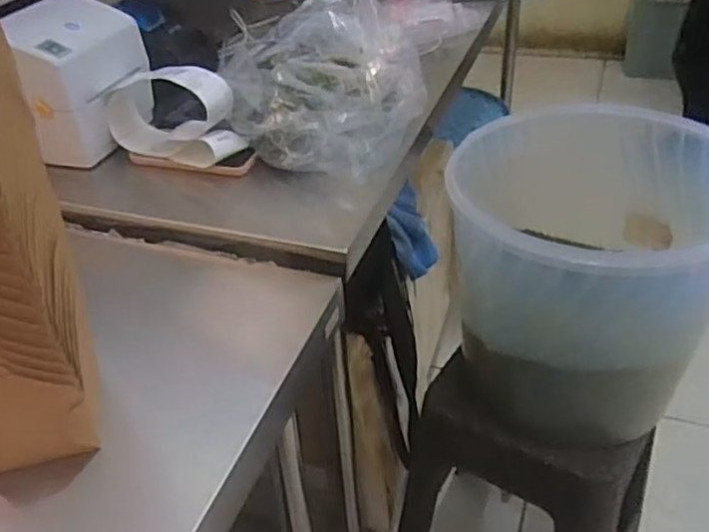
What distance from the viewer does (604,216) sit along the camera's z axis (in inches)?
38.71

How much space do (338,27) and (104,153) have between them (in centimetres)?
37.4

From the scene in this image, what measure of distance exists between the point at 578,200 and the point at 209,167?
54.5cm

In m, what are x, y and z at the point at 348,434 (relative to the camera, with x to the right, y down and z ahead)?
(-0.010, 0.241, 0.934)

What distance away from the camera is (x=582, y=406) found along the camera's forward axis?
0.842 metres

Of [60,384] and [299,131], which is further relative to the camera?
[299,131]

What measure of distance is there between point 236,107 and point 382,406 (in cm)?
49.6

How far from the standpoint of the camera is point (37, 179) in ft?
1.387

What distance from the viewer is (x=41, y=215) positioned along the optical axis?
1.378 ft

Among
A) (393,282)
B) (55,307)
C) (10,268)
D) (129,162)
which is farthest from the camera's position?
(393,282)

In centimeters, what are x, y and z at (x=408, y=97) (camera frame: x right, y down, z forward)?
(6.9, -22.1, 88.0)

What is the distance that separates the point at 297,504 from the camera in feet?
2.765

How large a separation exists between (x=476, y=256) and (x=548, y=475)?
330 millimetres

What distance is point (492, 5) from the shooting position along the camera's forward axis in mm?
1263

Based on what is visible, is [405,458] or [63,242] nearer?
[63,242]

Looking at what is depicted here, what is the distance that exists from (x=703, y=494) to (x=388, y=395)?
2.364 feet

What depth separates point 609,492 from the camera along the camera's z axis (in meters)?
0.859

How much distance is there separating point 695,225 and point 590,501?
1.267 ft

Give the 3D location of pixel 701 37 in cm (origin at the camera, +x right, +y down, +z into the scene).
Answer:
(103.3, -68.1, 205.6)

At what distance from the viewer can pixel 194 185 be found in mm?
852

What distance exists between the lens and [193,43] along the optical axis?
1.050 meters

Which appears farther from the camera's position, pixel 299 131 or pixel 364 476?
pixel 364 476

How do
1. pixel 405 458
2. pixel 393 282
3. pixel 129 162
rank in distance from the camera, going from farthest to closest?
pixel 405 458 > pixel 393 282 > pixel 129 162
